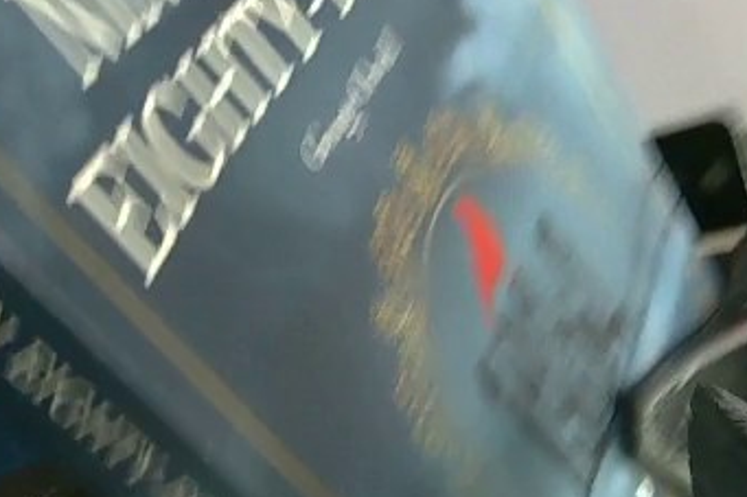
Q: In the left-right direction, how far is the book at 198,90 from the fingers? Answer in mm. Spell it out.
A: Left by thirty-one millimetres
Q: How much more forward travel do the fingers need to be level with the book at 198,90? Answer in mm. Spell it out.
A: Seven millimetres
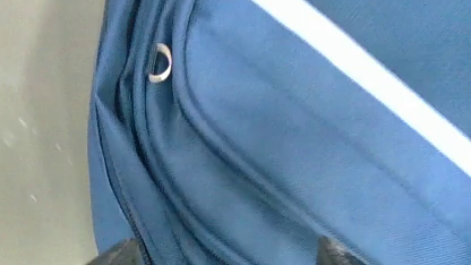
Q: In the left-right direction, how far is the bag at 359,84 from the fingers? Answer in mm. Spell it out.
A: Right by forty-eight millimetres
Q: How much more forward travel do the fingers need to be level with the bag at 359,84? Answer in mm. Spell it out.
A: Fifty-one millimetres
